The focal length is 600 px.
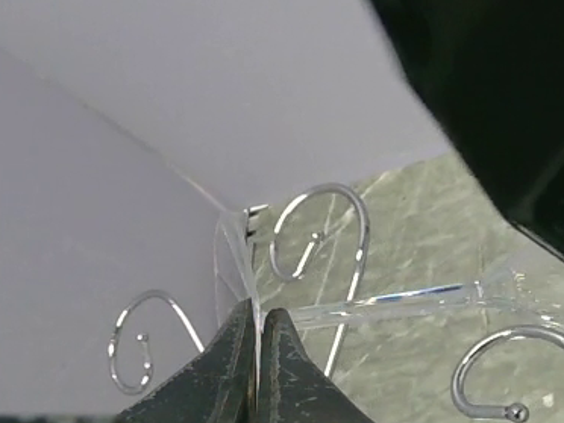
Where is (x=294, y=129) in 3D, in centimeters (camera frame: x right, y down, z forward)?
(1.4, -8.8, 65.3)

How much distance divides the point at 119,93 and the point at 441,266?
1.231ft

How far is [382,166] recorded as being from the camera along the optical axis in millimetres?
683

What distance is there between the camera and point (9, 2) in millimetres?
534

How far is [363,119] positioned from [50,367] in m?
0.390

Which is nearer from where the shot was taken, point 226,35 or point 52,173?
point 226,35

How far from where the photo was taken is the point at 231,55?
56.8cm

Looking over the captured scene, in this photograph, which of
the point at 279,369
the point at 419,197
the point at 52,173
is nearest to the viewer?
the point at 279,369

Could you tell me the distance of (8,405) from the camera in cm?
48.6

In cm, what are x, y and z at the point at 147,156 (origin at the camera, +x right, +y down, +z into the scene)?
(-15.8, -6.3, 70.7)

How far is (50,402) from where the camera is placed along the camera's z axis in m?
0.517

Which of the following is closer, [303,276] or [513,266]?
[513,266]

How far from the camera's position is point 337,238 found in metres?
0.679

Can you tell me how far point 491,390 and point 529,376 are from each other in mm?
34

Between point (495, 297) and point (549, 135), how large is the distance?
0.492 metres

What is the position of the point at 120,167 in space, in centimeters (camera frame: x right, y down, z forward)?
(-17.9, -4.8, 66.7)

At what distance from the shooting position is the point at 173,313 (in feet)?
2.206

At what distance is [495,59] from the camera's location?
0.069 m

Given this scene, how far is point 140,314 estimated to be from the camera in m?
0.632

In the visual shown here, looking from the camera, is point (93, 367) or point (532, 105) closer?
point (532, 105)

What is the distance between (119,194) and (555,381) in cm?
46.8

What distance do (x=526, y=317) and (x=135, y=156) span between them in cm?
45.0

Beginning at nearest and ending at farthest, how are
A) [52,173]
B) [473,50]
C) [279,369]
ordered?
[473,50] → [279,369] → [52,173]
